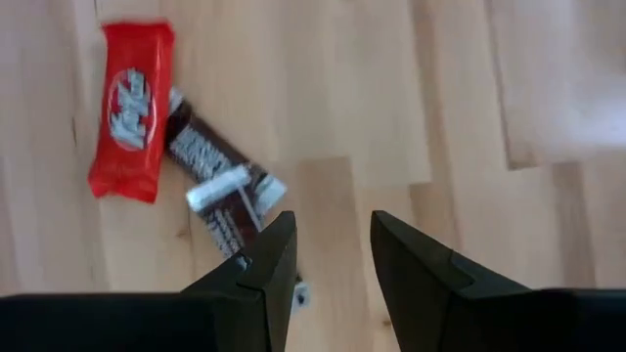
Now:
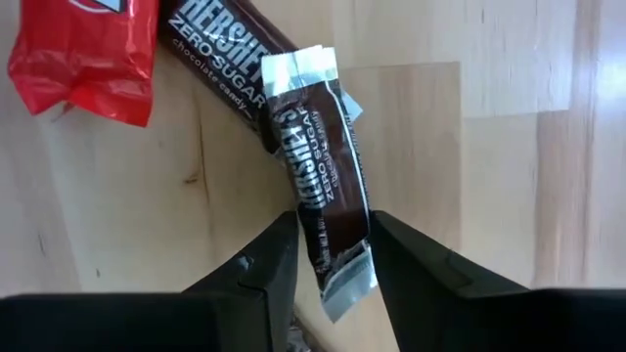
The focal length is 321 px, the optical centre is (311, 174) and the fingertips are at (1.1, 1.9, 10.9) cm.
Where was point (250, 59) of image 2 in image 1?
[214, 163]
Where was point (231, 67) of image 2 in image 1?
[203, 170]
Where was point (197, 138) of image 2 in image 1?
[184, 209]
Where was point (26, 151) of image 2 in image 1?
[89, 217]
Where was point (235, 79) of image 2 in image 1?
[205, 177]
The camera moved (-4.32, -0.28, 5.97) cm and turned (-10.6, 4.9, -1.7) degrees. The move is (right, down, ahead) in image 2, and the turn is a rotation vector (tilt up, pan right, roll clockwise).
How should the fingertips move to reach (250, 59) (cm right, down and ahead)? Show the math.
Match in image 1: (214, 163)
Lens distortion: small
Corrected for the turn = (214, 163) rotated by (10.6, -4.9, 1.7) degrees = (182, 98)
Disparity in x = 182 − 250 = -68 px
Pixels from centre = 182 − 311 = -129 px
Depth = (focal length × move right − pixels from centre × move ahead) ÷ disparity = (321 × (-4.32) − (-129) × 5.97) ÷ (-68) = (-1386.72 − (-770.13)) ÷ (-68) = -616.59 ÷ (-68) = 9.1 cm
Right of the camera = (x − centre x) × depth ÷ focal length = (250 − 311) × 9.1 ÷ 321 = -1.7 cm
Down from the camera = (y − centre y) × depth ÷ focal length = (59 − 174) × 9.1 ÷ 321 = -3.3 cm
From the fingertips = (right, down, depth) − fingertips = (-1.7, -3.3, 9.1) − (1.1, 1.9, 10.9) = (-2.8, -5.2, -1.8) cm
Between the fingers? no
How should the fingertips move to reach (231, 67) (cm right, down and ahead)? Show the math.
Match in image 1: (203, 170)
Lens distortion: small
Corrected for the turn = (203, 170) rotated by (10.6, -4.9, 1.7) degrees = (170, 105)
Disparity in x = 170 − 231 = -61 px
Pixels from centre = 170 − 311 = -141 px
Depth = (focal length × move right − pixels from centre × move ahead) ÷ disparity = (321 × (-4.32) − (-141) × 5.97) ÷ (-61) = (-1386.72 − (-841.77)) ÷ (-61) = -544.95 ÷ (-61) = 8.9 cm
Right of the camera = (x − centre x) × depth ÷ focal length = (231 − 311) × 8.9 ÷ 321 = -2.2 cm
Down from the camera = (y − centre y) × depth ÷ focal length = (67 − 174) × 8.9 ÷ 321 = -3.0 cm
From the fingertips = (right, down, depth) − fingertips = (-2.2, -3.0, 8.9) − (1.1, 1.9, 10.9) = (-3.3, -4.9, -2.0) cm
Between the fingers? no
